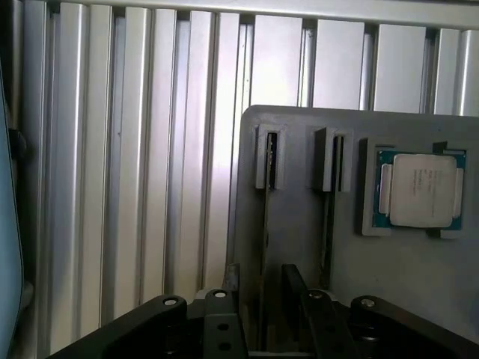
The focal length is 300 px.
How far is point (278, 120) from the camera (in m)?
0.180
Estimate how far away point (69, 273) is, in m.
0.188
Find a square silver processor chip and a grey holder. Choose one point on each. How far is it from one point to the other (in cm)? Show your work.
Square silver processor chip: pixel (420, 189), depth: about 16.9 cm
Grey holder: pixel (299, 149), depth: about 18.0 cm
Difference across the image: about 7.2 cm
Depth difference = 18.0 - 16.9 = 1.1 cm
Total distance = sqrt(difference across the image^2 + depth difference^2) = sqrt(7.2^2 + 1.1^2) = 7.3 cm
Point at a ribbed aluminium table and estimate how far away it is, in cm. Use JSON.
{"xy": [135, 149], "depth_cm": 18.8}
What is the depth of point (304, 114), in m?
0.180
